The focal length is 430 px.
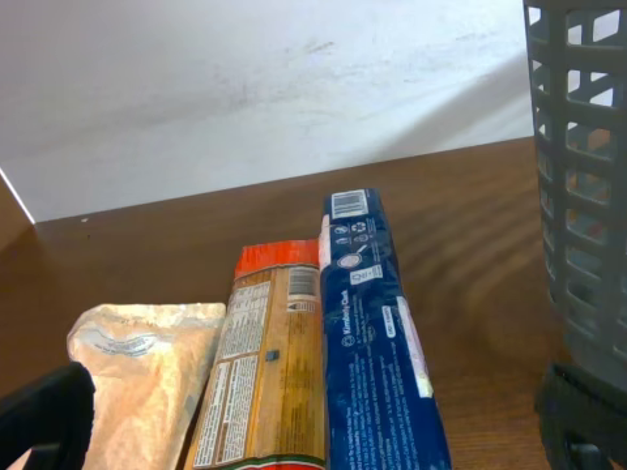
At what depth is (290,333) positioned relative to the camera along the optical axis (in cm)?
31.6

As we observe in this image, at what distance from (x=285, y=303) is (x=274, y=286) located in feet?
0.086

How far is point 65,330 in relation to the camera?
437mm

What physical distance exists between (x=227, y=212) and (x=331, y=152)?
17.0 centimetres

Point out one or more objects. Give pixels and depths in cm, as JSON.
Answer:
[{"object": "tan bag", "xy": [143, 366], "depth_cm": 32.1}, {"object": "packet", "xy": [272, 366], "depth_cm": 29.4}]

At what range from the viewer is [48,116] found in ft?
2.026

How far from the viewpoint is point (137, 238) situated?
58.2cm

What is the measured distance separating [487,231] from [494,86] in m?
0.245

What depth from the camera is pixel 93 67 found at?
57.5 cm

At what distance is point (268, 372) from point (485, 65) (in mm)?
472

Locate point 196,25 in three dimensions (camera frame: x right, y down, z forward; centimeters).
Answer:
(-14.6, -26.3, 53.7)

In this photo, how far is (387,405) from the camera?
19.8cm

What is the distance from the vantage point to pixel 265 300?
0.355 metres

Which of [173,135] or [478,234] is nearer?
[478,234]

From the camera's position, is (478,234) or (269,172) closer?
(478,234)

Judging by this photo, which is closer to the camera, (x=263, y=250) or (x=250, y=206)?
(x=263, y=250)

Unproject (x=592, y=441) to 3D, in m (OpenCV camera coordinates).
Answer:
(0.051, 0.038, 0.075)

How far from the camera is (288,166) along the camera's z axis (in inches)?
24.86
